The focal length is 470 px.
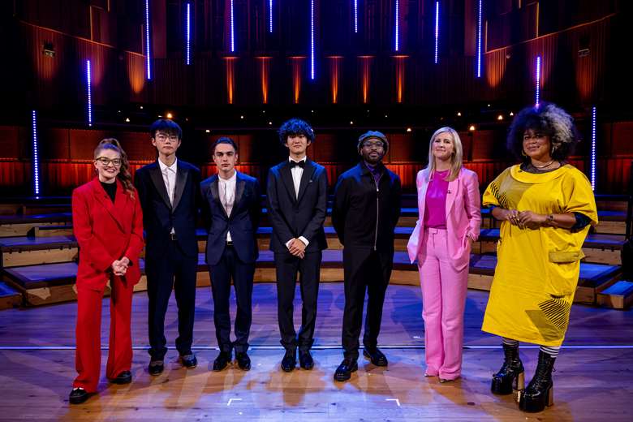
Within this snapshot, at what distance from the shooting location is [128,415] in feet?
8.09

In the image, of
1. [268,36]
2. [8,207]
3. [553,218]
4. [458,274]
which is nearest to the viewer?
[553,218]

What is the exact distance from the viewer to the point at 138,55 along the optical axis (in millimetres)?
10750

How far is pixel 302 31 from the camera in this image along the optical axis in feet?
36.9

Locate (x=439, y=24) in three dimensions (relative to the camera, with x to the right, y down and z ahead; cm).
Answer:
(291, -441, 1108)

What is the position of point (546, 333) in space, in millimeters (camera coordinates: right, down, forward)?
(1210, 642, 2461)

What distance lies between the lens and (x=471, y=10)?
36.1ft

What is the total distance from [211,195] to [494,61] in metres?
9.53

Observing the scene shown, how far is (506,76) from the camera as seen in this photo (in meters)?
10.4

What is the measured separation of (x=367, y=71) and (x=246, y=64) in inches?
113

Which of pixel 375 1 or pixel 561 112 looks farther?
pixel 375 1

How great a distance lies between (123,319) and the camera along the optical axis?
9.14 ft

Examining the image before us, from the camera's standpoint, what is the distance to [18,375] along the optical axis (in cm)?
298

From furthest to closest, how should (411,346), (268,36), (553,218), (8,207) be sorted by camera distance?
(268,36), (8,207), (411,346), (553,218)

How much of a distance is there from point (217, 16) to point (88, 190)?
974 cm

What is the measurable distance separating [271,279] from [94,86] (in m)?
6.83

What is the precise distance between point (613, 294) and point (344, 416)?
3.34 meters

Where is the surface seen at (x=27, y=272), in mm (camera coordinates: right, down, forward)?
(-3090, 654, 5000)

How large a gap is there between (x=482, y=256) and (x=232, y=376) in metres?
3.98

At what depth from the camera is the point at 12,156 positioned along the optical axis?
8.67 m

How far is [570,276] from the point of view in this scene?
242 centimetres

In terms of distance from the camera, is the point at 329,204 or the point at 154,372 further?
the point at 329,204

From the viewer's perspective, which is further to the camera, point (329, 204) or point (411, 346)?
point (329, 204)
